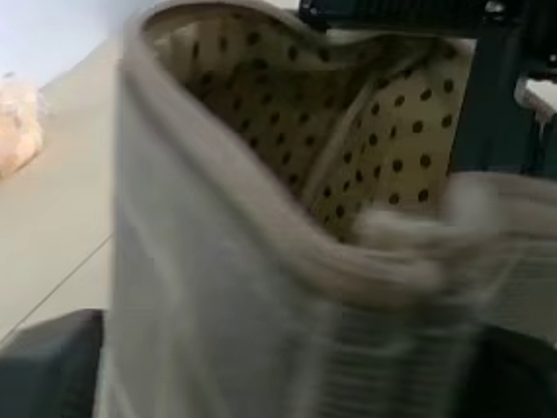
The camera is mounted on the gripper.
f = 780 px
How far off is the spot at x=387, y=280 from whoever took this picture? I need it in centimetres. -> About 7.0cm
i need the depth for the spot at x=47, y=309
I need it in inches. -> About 13.5in
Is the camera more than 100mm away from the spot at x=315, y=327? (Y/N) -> N
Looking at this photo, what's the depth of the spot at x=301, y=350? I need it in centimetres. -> About 7.6cm
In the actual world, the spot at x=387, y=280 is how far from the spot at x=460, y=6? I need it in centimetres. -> About 9.1cm
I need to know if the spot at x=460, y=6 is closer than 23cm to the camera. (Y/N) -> Y
